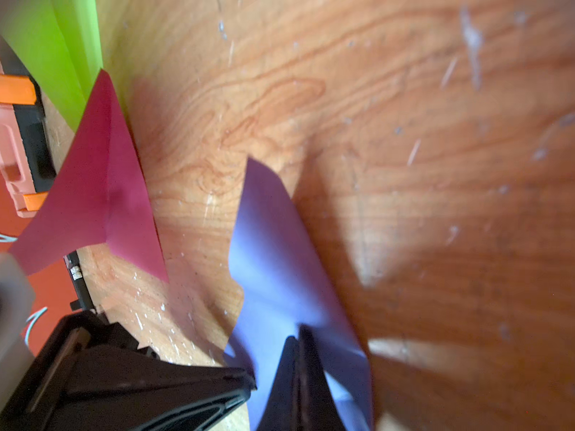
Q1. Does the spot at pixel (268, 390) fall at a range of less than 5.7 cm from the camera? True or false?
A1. false

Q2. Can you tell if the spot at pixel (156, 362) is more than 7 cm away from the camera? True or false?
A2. true

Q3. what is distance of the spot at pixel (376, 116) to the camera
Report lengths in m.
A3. I'd estimate 0.060 m.

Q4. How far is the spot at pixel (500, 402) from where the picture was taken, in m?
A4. 0.056 m.

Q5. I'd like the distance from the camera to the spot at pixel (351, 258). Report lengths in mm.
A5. Its depth is about 75 mm.

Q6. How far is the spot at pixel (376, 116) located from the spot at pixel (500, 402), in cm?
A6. Best guess: 7.2 cm.

